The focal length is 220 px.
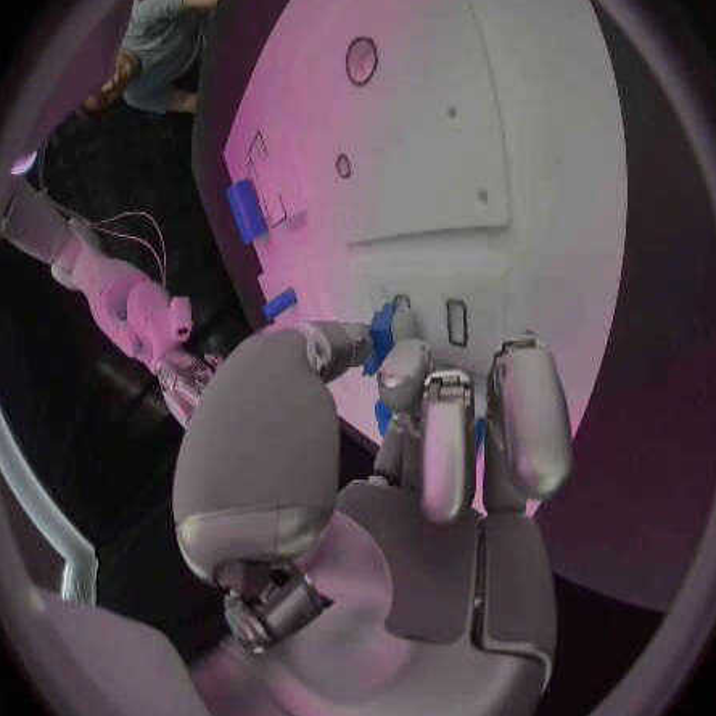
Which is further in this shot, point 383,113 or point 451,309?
point 451,309

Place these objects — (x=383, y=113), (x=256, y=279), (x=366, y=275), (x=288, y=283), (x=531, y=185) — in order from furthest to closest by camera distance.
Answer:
(x=256, y=279) > (x=288, y=283) > (x=366, y=275) > (x=383, y=113) > (x=531, y=185)

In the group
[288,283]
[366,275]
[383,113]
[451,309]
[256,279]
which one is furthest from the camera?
[256,279]

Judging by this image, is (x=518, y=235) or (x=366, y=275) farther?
(x=366, y=275)

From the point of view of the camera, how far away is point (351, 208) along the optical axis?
126 millimetres

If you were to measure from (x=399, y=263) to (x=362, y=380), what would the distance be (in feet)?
0.46

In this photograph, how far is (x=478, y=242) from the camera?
0.09 m

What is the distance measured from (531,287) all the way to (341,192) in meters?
0.12

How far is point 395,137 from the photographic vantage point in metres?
0.08

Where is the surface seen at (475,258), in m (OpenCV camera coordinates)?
(0.057, -0.039, 0.092)

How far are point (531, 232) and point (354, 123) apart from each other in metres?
0.10

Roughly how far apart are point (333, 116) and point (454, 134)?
0.07 metres

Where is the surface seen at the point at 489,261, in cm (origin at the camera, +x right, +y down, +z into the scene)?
(6.2, -3.6, 8.7)

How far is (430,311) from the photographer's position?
123 millimetres

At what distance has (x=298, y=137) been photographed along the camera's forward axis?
4.95 inches

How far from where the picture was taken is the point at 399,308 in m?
0.13

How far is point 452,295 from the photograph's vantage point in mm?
107

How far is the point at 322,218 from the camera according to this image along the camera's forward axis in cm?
15.7

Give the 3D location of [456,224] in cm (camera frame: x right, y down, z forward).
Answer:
(4.4, -4.9, 8.6)

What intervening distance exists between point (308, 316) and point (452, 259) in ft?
0.60

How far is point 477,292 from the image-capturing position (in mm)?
97

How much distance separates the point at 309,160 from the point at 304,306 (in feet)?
0.44

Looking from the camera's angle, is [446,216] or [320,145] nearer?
[446,216]
